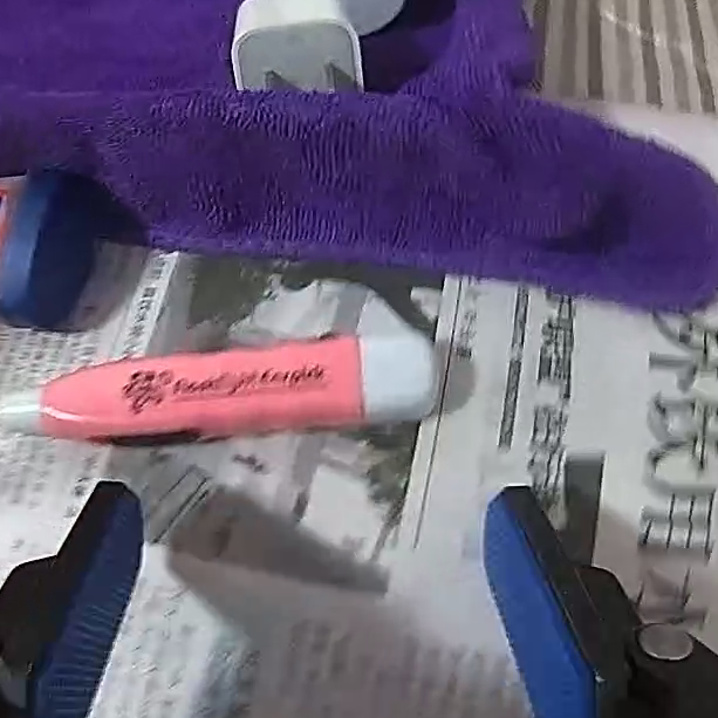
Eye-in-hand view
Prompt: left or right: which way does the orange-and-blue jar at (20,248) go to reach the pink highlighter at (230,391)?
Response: Right

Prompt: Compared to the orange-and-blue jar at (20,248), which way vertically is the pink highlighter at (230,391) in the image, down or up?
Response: Down

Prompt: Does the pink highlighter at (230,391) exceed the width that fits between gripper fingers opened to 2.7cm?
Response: No

